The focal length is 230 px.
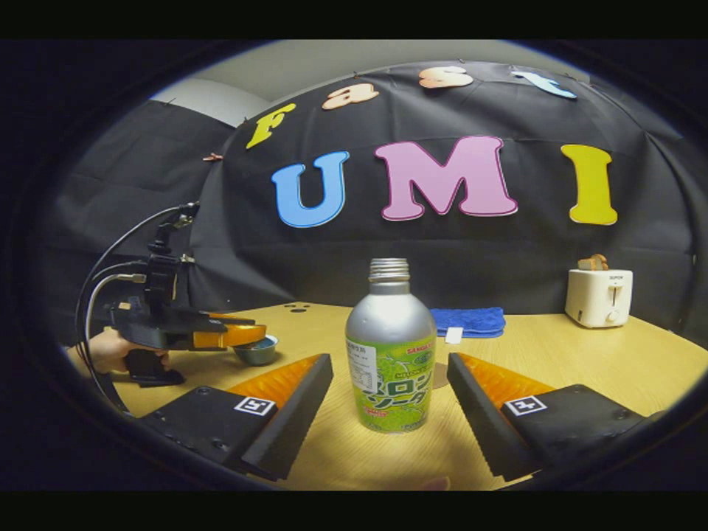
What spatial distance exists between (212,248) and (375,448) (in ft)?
2.85

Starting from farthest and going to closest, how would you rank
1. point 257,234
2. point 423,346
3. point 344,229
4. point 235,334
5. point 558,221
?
point 257,234, point 344,229, point 558,221, point 235,334, point 423,346

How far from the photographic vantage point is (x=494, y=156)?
432 mm

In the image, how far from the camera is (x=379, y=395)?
143 millimetres

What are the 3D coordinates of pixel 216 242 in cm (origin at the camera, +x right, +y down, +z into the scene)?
(-54.6, -11.5, 73.0)

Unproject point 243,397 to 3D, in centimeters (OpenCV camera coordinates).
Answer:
(-5.5, 6.5, 7.3)

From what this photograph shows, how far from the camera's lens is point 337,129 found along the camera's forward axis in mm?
607

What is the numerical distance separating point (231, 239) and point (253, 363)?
0.64 metres

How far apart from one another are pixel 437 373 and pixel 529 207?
1.693 feet

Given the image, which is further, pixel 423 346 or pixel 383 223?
pixel 383 223

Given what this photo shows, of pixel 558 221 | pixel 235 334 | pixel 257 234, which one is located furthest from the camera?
pixel 257 234

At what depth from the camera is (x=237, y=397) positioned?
0.07 meters

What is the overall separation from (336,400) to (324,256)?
57.6 cm

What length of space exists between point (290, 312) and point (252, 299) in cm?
23.6

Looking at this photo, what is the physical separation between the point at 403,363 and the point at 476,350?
10.46 inches

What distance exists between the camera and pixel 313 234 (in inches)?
29.41

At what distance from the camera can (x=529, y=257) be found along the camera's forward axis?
451mm

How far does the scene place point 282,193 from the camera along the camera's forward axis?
0.75 m

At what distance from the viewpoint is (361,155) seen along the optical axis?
1.961 ft

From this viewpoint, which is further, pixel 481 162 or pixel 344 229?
pixel 344 229

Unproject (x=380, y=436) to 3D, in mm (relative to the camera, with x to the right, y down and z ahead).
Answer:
(16, 179, 145)

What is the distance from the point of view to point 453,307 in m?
0.59
